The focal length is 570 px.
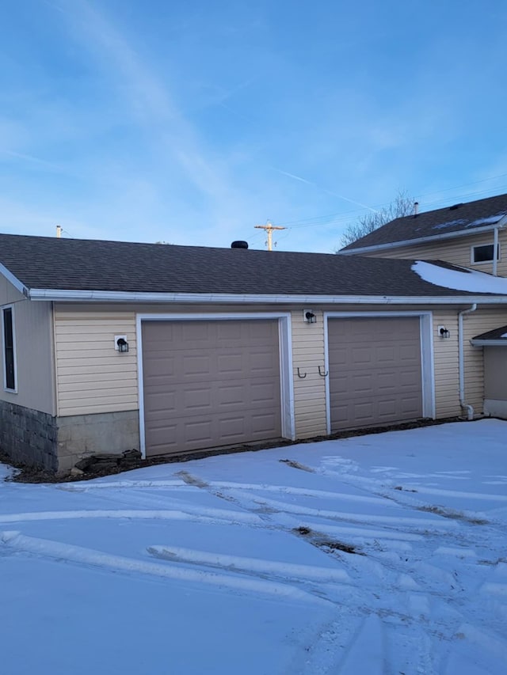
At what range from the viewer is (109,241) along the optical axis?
1184cm

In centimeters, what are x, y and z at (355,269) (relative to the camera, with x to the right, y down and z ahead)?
(232, -155, 1300)

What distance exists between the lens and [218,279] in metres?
9.83

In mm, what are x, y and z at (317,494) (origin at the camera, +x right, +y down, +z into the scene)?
(713, 1753, 6379)

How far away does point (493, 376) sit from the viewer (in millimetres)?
12367

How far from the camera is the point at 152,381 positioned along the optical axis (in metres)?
8.77

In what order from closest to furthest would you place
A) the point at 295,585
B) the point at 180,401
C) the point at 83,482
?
the point at 295,585 < the point at 83,482 < the point at 180,401

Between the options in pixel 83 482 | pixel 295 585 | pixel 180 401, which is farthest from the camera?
pixel 180 401

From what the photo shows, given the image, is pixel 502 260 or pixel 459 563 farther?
pixel 502 260

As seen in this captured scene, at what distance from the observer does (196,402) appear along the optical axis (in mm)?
9195

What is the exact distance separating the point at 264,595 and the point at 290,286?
712 centimetres

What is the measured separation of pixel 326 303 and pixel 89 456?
15.7 ft

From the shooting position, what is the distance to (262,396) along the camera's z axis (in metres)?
9.93

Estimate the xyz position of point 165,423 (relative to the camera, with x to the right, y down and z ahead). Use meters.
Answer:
(-1.37, 1.34, 8.88)

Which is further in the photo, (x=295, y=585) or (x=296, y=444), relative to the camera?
(x=296, y=444)

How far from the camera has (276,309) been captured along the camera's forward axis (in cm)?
988

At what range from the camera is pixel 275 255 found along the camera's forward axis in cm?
1347

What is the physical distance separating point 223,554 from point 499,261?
42.4ft

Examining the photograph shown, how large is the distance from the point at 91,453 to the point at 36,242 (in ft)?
14.6

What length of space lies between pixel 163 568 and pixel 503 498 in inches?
151

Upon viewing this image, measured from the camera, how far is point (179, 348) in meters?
9.06

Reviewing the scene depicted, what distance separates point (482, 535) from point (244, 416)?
5229 millimetres
